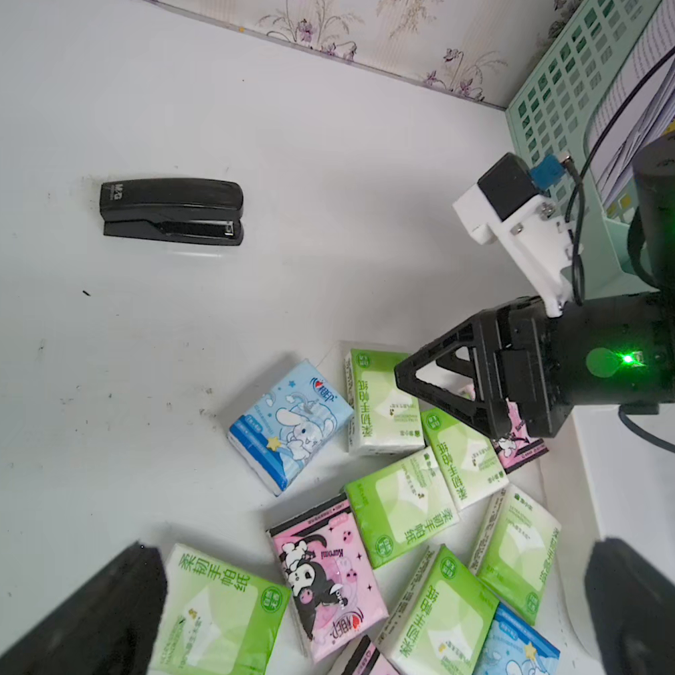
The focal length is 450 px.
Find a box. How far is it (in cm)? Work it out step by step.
Position in the image: (317, 542)
Endpoints: (292, 591), (369, 563)
Apparent size = sqrt((369 - 292)^2 + (591 - 563)^2) = 82 px
Actual size ≈ 4.9 cm
Depth = focal length * actual size / apparent size = 450 * 4.9 / 82 = 26.9 cm
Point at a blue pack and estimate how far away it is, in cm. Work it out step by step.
Position in the image: (281, 431)
Endpoints: (250, 464), (333, 389)
Apparent size = sqrt((333 - 250)^2 + (464 - 389)^2) = 112 px
Actual size ≈ 7.5 cm
Depth = focal length * actual size / apparent size = 450 * 7.5 / 112 = 30.1 cm
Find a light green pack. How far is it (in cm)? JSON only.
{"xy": [223, 609], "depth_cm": 25.0}
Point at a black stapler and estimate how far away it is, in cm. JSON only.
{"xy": [179, 208], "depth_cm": 34.2}
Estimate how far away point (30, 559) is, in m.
0.251
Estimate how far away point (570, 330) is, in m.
0.242
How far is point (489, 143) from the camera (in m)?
0.602
